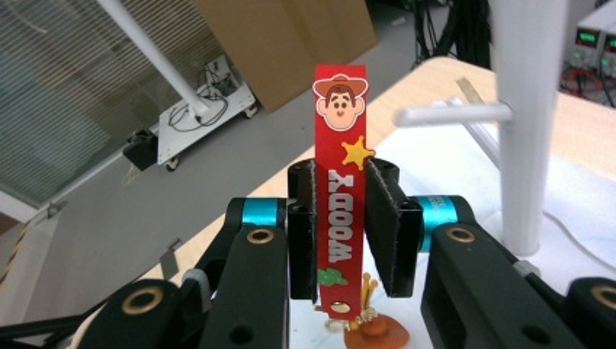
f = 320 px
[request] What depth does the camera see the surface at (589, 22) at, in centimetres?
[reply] around 97.9 centimetres
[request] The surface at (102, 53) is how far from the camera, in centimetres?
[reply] around 197.2 centimetres
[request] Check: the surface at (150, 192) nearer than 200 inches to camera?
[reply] yes
